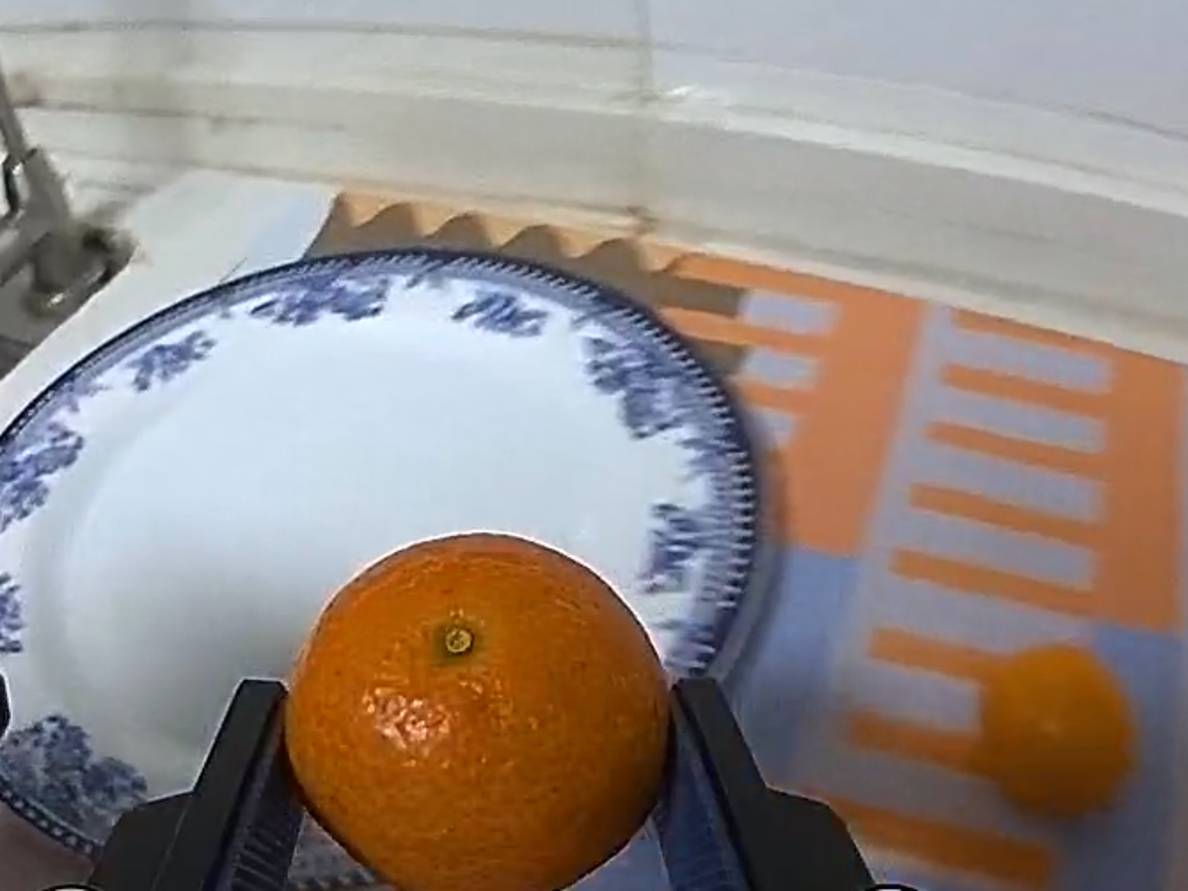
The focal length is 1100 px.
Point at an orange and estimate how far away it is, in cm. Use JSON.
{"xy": [475, 726], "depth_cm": 10.4}
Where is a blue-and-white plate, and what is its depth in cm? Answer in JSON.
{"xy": [150, 542], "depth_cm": 28.1}
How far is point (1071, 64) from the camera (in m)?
0.284
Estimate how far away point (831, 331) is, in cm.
31.5
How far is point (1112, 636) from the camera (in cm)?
22.3
